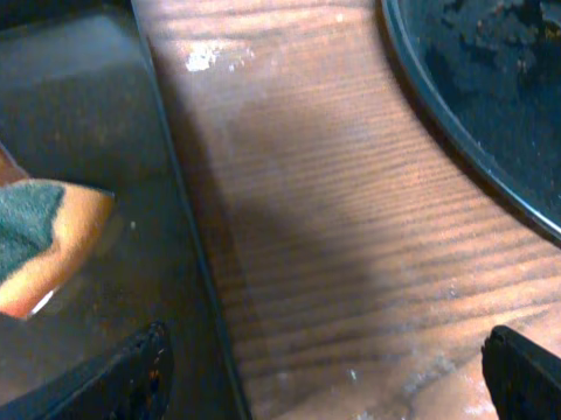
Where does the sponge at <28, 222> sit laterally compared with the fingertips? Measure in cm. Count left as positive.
+11.1
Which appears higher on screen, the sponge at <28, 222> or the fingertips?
the sponge at <28, 222>
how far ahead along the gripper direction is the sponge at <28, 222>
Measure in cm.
5.3
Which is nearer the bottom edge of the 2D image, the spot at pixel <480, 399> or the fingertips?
the spot at pixel <480, 399>
